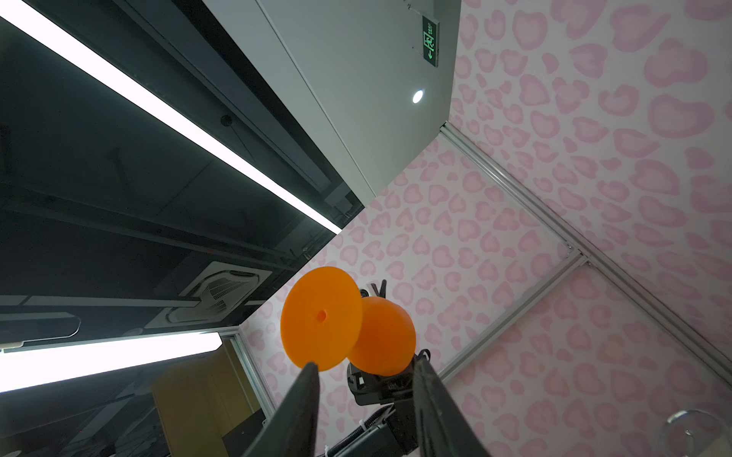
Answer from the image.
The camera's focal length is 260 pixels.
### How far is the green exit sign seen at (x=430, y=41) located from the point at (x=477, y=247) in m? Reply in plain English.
Roughly 1.72 m.

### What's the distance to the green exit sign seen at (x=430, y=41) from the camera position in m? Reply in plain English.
I'd estimate 1.87 m.

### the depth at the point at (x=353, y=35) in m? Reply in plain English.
Roughly 1.68 m.

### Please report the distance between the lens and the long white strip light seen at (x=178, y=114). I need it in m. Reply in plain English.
Roughly 1.34 m.

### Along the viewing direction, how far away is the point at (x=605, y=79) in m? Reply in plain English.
Approximately 0.42 m.

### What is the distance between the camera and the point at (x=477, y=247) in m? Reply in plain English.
Approximately 0.81 m.

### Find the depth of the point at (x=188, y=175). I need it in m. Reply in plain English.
Maybe 2.38 m.

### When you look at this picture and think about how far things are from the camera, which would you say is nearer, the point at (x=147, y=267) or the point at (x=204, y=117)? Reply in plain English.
The point at (x=204, y=117) is closest.

